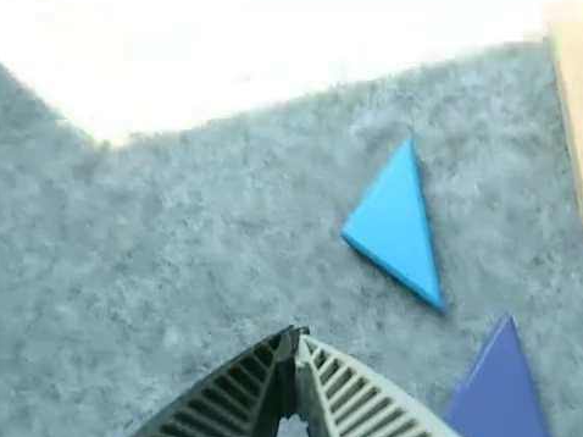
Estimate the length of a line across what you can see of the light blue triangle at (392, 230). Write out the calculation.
Real span ≈ 2.3 cm
Endpoints: (345, 240), (429, 223)
Span in pixels = √((429 − 345)² + (240 − 223)²) = 86 px
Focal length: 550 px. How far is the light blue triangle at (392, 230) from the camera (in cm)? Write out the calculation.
Depth = focal length × real span / span in pixels = 550 × 2.3 / 86 = 14.7 cm
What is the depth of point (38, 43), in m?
0.20
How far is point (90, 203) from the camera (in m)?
0.19
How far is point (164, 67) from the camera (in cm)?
18.9
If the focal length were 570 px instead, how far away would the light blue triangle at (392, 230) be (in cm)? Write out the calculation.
Depth = focal length × real span / span in pixels = 570 × 2.3 / 86 = 15.2 cm
